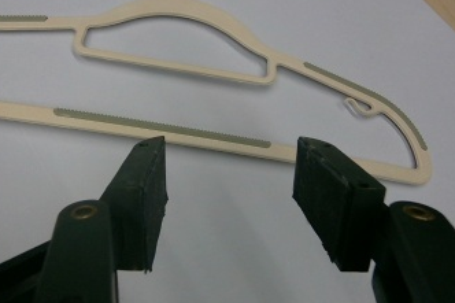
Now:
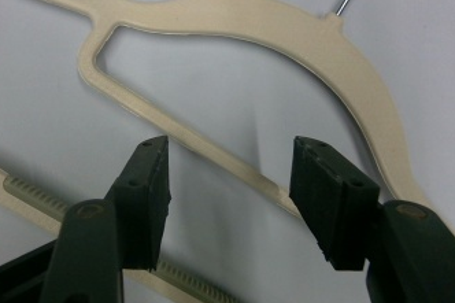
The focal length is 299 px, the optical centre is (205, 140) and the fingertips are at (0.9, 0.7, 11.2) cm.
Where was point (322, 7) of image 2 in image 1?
out of view
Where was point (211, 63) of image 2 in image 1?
[140, 30]
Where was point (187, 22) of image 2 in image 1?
[119, 16]
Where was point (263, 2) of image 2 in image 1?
out of view
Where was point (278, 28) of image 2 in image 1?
[164, 5]
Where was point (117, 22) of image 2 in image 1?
[87, 26]
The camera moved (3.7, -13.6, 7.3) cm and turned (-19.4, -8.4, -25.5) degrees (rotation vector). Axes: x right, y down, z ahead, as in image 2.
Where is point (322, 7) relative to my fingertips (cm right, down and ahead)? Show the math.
Match in image 1: out of view, so can't triangulate
Depth by eye ≈ 12.2 cm
Right of the camera = (x - centre x) · depth / focal length = (322 - 205) · 12.2 / 299 = 4.8 cm
Down from the camera = (y - centre y) · depth / focal length = (7 - 140) · 12.2 / 299 = -5.4 cm
Offset = (right, down, depth) - fingertips = (4.8, -5.4, 12.2) - (0.9, 0.7, 11.2) = (3.9, -6.1, 1.0) cm
If I closed now, would that point be between the fingertips? no
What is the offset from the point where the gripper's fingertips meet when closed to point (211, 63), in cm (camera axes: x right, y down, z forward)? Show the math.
Match in image 1: (140, 30)
Lens distortion: small
Corrected for the turn = (140, 30) rotated by (19.4, 8.4, 25.5) degrees = (265, -115)
Disparity in y = -115 - 63 = -178 px
Pixels from centre = -115 - 140 = -255 px
Depth = (focal length · move down - pixels from centre · move ahead) / disparity = (299 · (-13.6) - (-255) · 7.3) / (-178) = (-4066.4 - (-1861.5)) / (-178) = -2204.9 / (-178) = 12.4 cm
Right of the camera = (x - centre x) · depth / focal length = (211 - 205) · 12.4 / 299 = 0.2 cm
Down from the camera = (y - centre y) · depth / focal length = (63 - 140) · 12.4 / 299 = -3.2 cm
Offset = (right, down, depth) - fingertips = (0.2, -3.2, 12.4) - (0.9, 0.7, 11.2) = (-0.7, -3.9, 1.2) cm
If I closed now, would that point be between the fingertips? no
